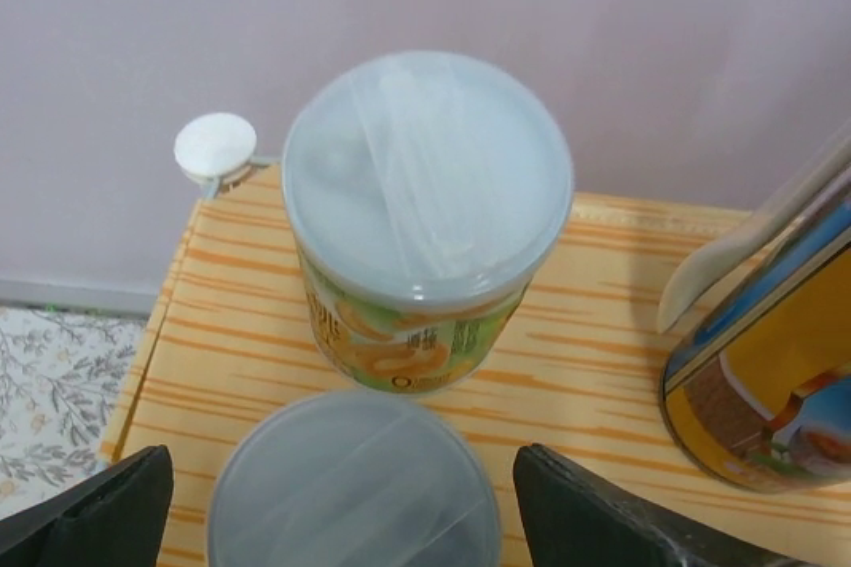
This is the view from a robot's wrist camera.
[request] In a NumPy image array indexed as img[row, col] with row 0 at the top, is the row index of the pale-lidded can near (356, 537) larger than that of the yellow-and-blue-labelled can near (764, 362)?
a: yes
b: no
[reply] a
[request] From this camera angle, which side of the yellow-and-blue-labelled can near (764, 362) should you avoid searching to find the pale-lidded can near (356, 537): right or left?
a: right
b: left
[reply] a
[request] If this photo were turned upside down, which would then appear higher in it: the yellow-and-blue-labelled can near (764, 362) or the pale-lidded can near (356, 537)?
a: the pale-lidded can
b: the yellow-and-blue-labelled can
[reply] a
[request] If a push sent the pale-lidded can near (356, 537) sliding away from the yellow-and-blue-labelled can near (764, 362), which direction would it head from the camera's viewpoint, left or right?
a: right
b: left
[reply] b
